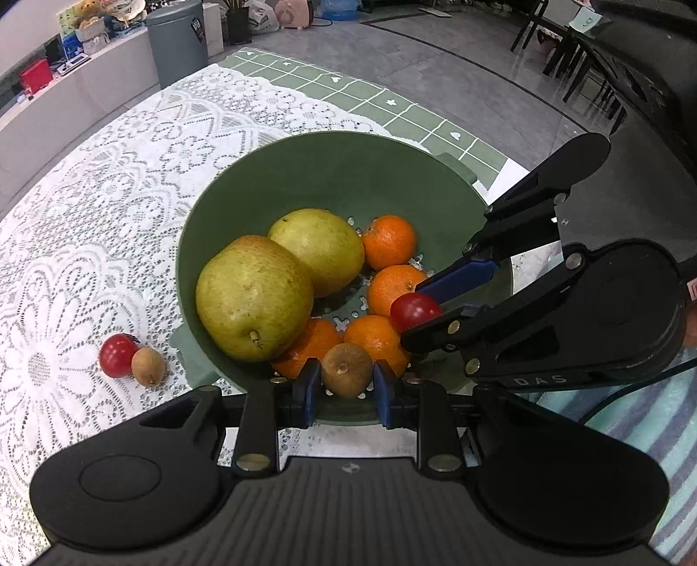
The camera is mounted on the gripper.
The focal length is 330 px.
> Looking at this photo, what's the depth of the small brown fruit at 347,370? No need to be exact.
14 cm
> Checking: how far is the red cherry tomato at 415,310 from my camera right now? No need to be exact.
18 cm
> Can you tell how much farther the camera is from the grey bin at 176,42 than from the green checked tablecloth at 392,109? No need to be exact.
49 cm
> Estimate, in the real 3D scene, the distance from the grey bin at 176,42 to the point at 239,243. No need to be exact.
137 cm
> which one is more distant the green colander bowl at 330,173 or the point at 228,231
the green colander bowl at 330,173
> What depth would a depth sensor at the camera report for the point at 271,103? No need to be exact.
37 cm
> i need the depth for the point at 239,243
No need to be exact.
15 cm
